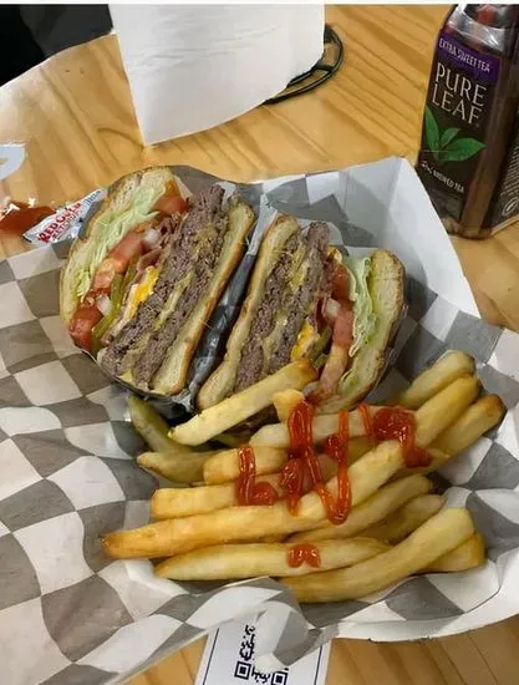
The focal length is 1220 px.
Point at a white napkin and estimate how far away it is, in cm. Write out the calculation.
Location: (212, 60)
Edges: (130, 77), (321, 35)
Size in the image = sqrt((321 - 130)**2 + (77 - 35)**2) = 196 px
Actual size ~ 11.6 cm
Distance from the camera = focal length * actual size / size in the image = 1220 * 11.6 / 196 = 72.2 cm
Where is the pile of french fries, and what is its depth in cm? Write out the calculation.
Location: (271, 531)
Edges: (107, 534), (499, 419)
Size in the image = sqrt((499 - 107)**2 + (534 - 419)**2) = 409 px
Actual size ~ 17.3 cm
Distance from the camera = focal length * actual size / size in the image = 1220 * 17.3 / 409 = 51.6 cm
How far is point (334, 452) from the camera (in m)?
0.530
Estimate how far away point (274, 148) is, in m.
0.759
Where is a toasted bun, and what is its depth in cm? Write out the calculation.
Location: (207, 303)
Edges: (164, 392), (247, 206)
Size in the image = sqrt((247 - 164)**2 + (392 - 206)**2) = 204 px
Actual size ~ 10.3 cm
Distance from the camera = focal length * actual size / size in the image = 1220 * 10.3 / 204 = 61.6 cm
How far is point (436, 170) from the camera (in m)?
0.656
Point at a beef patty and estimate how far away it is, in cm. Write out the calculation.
Location: (168, 275)
Edges: (108, 373), (218, 186)
Size in the image = sqrt((218 - 108)**2 + (373 - 186)**2) = 217 px
Actual size ~ 11.1 cm
Distance from the camera = focal length * actual size / size in the image = 1220 * 11.1 / 217 = 62.4 cm
